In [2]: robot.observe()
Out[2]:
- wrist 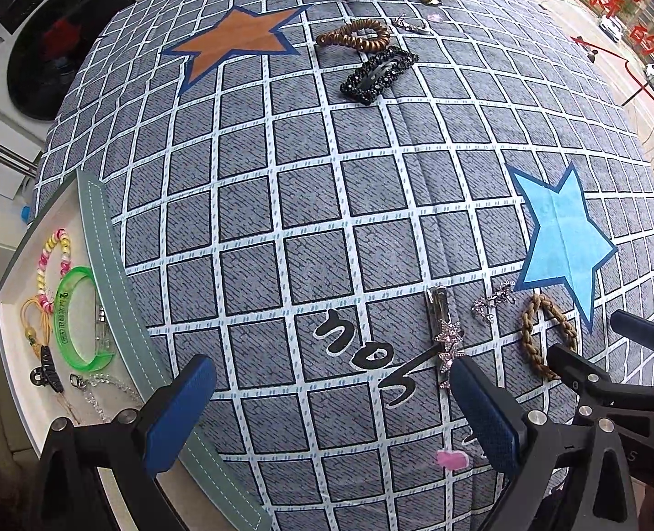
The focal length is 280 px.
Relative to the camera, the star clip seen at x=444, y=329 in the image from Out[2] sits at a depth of 146 millimeters.
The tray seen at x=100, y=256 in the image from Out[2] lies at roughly 140 millimeters from the camera.
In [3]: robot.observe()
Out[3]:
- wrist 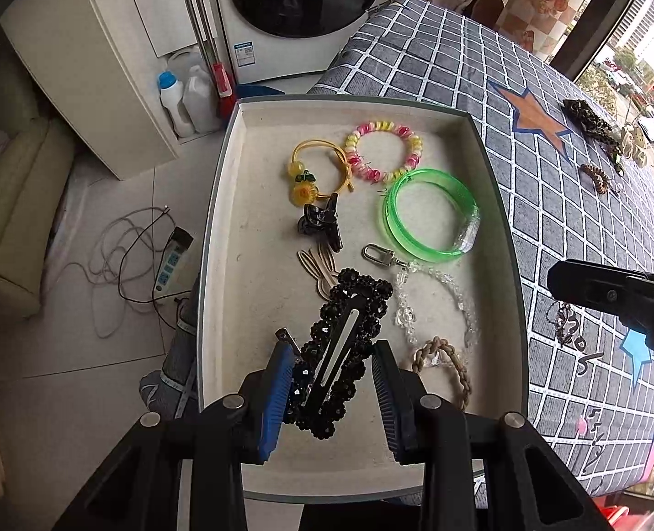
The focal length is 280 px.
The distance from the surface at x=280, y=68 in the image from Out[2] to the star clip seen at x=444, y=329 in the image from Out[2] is 224 millimeters.
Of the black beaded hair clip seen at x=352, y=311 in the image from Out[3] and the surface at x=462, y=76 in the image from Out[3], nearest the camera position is the black beaded hair clip seen at x=352, y=311 in the image from Out[3].
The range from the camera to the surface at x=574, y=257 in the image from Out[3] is 213 millimeters.
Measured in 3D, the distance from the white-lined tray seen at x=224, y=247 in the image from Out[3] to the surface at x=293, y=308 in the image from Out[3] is 68 millimeters.
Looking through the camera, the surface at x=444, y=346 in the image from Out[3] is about 175 millimeters away.
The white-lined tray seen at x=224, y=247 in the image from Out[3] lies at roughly 198 millimeters from the camera.
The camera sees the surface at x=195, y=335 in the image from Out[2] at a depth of 153 millimeters.
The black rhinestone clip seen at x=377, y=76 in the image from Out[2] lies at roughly 172 millimeters from the camera.
